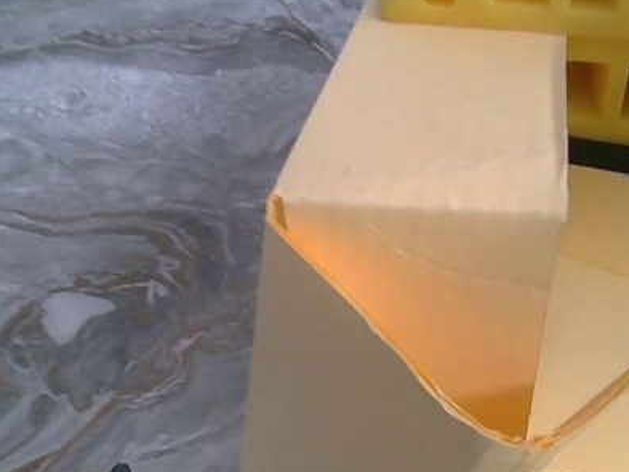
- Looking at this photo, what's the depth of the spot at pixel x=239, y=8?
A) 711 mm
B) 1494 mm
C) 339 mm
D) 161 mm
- C)
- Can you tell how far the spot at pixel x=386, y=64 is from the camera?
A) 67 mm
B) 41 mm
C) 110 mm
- C)
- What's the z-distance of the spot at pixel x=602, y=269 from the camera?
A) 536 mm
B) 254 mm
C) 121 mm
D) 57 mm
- B)
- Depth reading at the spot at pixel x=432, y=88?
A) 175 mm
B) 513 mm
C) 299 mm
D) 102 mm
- D)
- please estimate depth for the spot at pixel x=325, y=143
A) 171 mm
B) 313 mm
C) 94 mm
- C)
